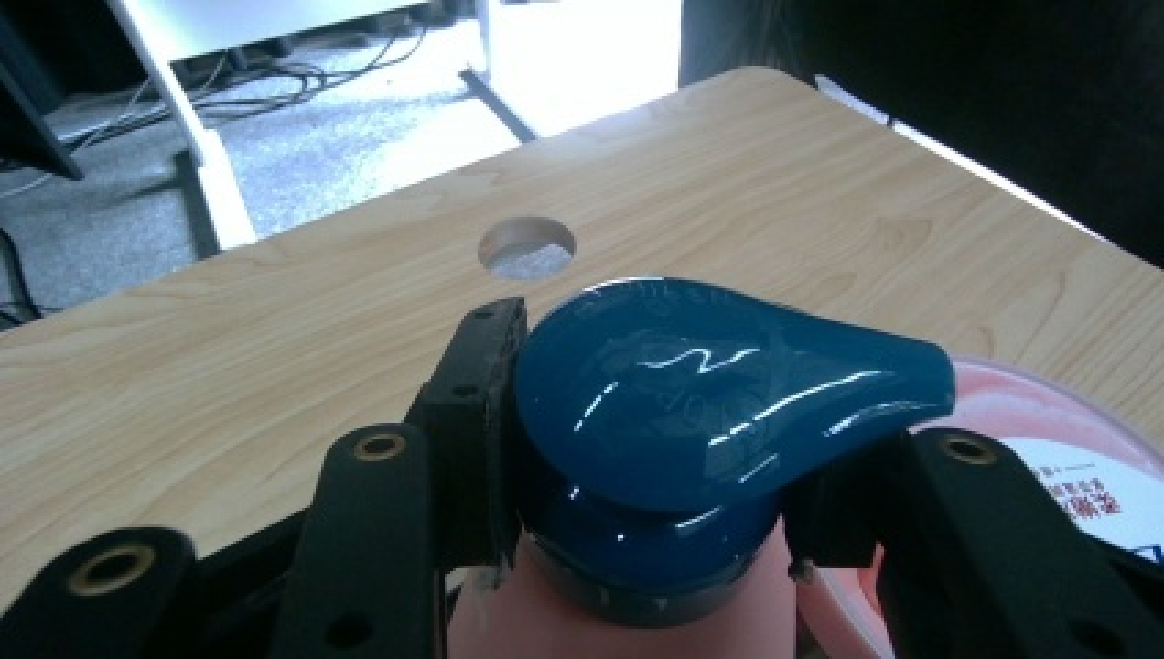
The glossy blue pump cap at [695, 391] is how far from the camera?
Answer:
~7.5 centimetres
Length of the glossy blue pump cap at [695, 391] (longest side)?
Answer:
~5.6 centimetres
